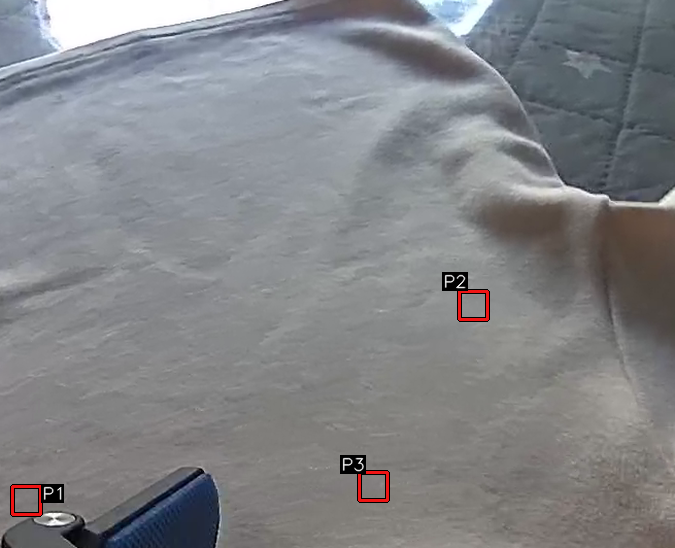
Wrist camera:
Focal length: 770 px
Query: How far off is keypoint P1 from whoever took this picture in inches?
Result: 6.8 inches.
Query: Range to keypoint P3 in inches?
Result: 6.8 inches.
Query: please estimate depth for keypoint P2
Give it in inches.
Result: 8.3 inches.
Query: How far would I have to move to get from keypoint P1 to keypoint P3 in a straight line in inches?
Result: 3.4 inches.
